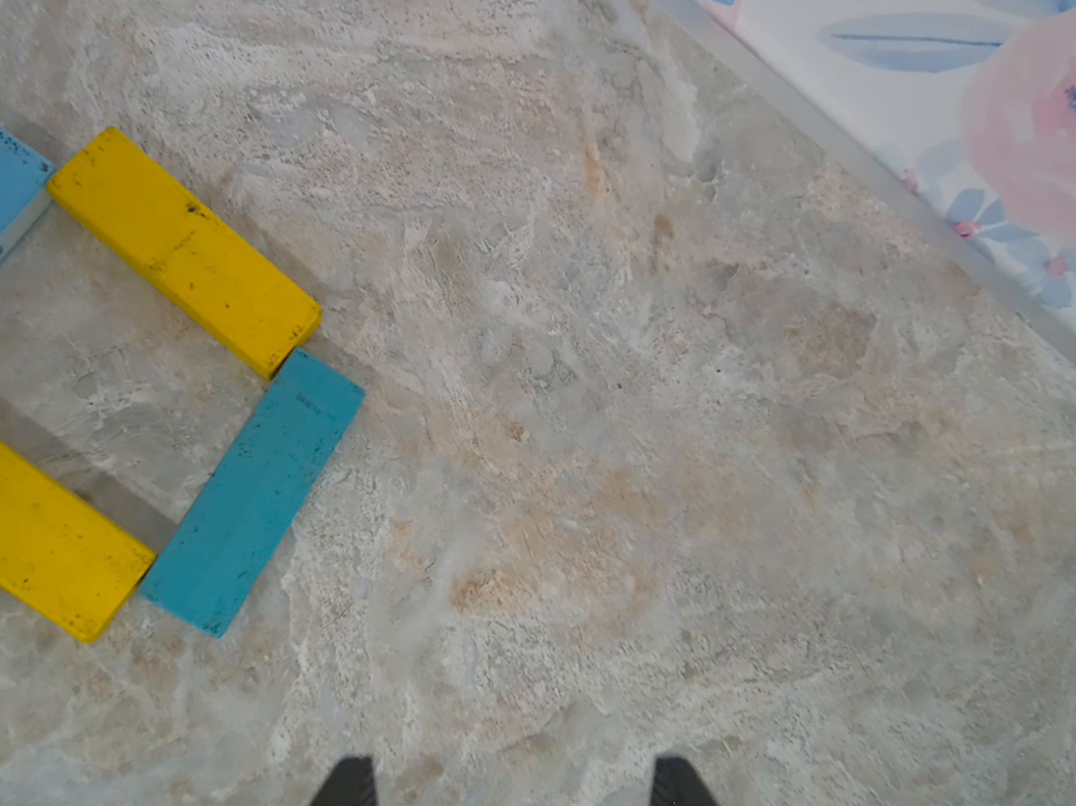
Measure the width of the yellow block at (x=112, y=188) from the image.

3.0 cm

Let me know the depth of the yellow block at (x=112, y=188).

23.0 cm

